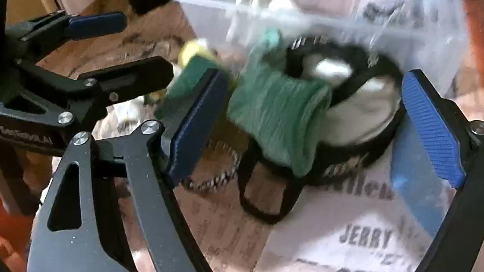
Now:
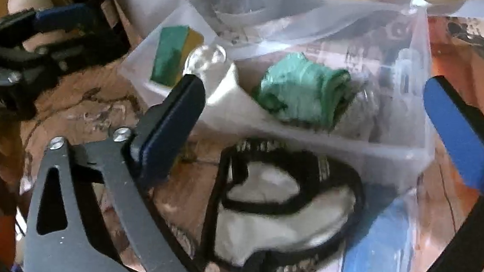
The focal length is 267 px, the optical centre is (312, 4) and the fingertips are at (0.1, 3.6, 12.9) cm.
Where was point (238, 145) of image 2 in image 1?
[293, 43]
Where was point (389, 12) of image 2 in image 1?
out of view
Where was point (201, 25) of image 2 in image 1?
out of view
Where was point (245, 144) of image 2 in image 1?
[299, 42]
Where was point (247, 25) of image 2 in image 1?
out of view
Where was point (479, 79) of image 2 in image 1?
out of view
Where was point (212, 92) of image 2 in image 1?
[265, 6]
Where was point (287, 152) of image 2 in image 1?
[338, 45]
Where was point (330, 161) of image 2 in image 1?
[378, 51]
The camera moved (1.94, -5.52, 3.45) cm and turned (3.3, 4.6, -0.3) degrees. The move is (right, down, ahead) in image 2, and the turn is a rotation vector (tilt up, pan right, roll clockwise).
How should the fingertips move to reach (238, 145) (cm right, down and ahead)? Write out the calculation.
Same point in image 1: (293, 43)
Lens distortion: too large to triangulate
Depth ≈ 15.5 cm
Right of the camera ≈ -5.0 cm
Down from the camera ≈ 9.4 cm
Offset = (right, down, depth) - fingertips = (-5.0, 9.4, 15.5) - (0.1, 3.6, 12.9) = (-5.1, 5.8, 2.6) cm
Is that point where the fingertips would close? no
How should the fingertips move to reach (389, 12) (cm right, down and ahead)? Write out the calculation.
Same point in image 1: out of view, so can't triangulate
Depth ≈ 26.1 cm
Right of the camera ≈ 7.7 cm
Down from the camera ≈ 0.8 cm
Offset = (right, down, depth) - fingertips = (7.7, 0.8, 26.1) - (0.1, 3.6, 12.9) = (7.6, -2.8, 13.2) cm
Is that point where the fingertips would close? no
